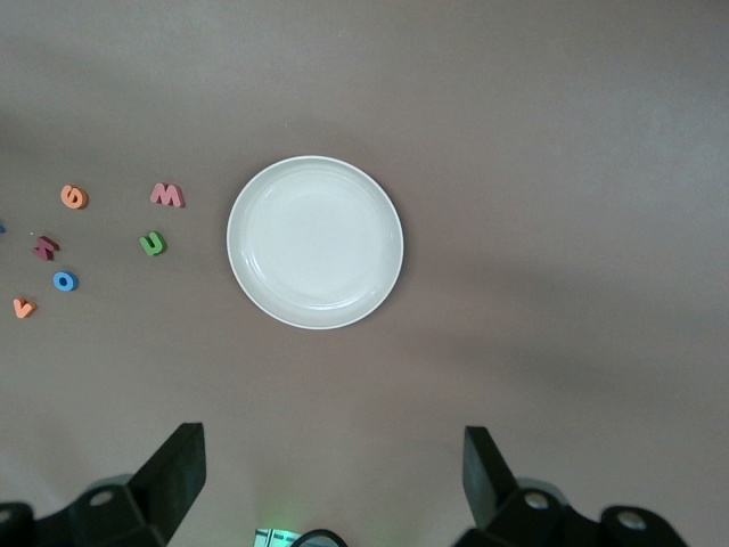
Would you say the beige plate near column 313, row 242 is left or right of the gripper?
Left
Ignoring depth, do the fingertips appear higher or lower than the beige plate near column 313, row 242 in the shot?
Lower
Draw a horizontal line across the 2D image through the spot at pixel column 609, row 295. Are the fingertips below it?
Yes
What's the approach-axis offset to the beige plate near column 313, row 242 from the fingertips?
Approximately 35.9 cm
